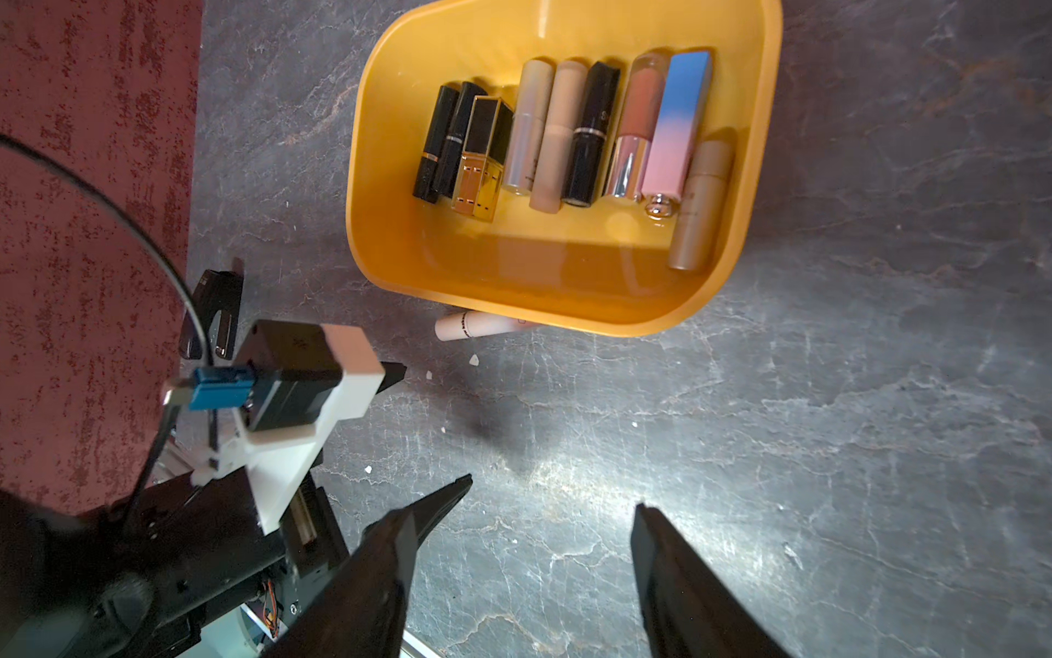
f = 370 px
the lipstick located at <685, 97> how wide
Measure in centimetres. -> That'd be about 2.1 centimetres.
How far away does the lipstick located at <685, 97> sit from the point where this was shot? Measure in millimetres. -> Its depth is about 199 millimetres.
